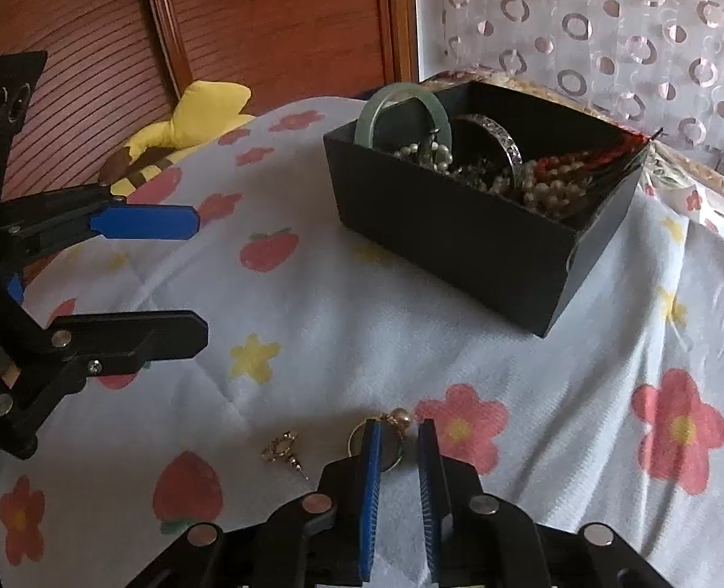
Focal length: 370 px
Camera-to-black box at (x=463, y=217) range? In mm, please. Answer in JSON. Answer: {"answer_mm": 134}
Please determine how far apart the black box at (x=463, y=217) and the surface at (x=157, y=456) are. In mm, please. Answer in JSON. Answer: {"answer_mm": 158}
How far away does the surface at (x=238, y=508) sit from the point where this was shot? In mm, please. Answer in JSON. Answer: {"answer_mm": 113}
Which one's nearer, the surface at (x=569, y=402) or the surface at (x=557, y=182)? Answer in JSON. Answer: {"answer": "surface at (x=569, y=402)"}
